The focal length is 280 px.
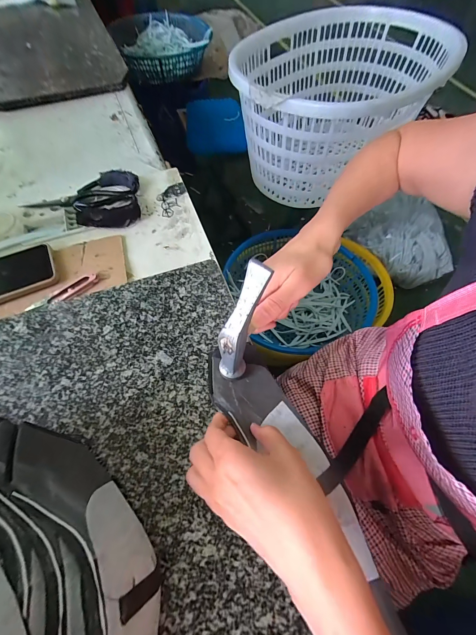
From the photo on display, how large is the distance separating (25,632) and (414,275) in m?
1.409

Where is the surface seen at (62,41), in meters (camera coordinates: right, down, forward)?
(-0.525, -0.823, 0.825)

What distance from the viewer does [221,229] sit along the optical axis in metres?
1.496

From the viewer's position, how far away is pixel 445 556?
0.364 meters

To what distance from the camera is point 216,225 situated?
4.891ft

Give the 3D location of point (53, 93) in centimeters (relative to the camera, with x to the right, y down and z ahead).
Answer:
(-46.0, -55.9, 68.9)

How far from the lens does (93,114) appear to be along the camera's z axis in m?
0.678

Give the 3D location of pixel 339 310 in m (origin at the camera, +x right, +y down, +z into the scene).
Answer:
(0.377, -0.025, 1.028)

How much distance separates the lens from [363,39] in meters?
0.827

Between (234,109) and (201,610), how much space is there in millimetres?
1403

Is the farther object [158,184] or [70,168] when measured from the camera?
[70,168]

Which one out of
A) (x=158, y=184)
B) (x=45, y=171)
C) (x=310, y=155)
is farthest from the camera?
(x=310, y=155)

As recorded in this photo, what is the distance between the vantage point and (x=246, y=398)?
0.302 meters

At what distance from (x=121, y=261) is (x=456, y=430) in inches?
17.31

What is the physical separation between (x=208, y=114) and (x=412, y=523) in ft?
4.680

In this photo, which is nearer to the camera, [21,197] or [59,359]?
[59,359]

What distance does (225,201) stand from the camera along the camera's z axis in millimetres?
1517

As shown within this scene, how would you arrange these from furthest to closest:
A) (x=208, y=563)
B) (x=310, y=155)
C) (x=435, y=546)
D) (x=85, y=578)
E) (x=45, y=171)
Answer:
(x=310, y=155) → (x=45, y=171) → (x=435, y=546) → (x=208, y=563) → (x=85, y=578)

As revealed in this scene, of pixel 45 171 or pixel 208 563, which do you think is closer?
pixel 208 563

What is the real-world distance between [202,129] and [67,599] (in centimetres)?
145.0

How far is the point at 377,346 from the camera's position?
455 mm

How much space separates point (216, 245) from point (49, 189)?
0.948m

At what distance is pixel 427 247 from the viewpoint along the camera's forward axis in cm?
113.1
